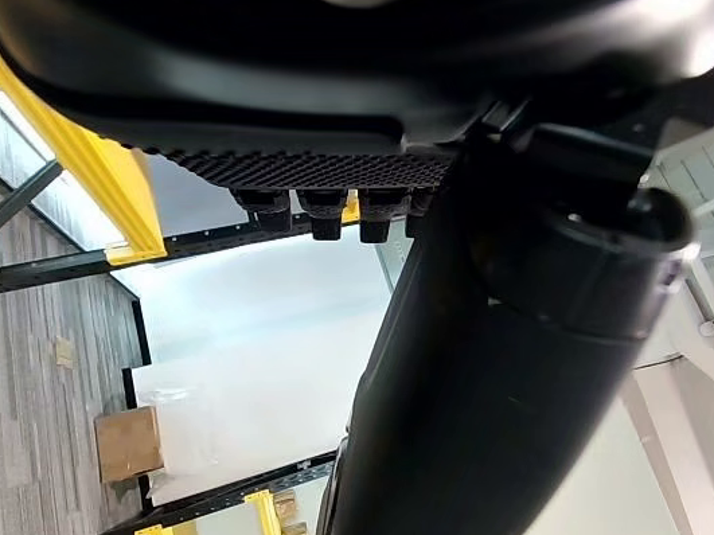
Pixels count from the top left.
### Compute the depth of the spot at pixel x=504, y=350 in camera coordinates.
60 millimetres

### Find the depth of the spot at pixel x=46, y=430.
1112 millimetres

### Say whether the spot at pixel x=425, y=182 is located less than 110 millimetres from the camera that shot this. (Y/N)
Y

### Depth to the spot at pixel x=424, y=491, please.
72 millimetres

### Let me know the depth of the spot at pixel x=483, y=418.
64 millimetres

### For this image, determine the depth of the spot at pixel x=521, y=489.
68 millimetres

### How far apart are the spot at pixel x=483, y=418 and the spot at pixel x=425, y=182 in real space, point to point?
47 millimetres

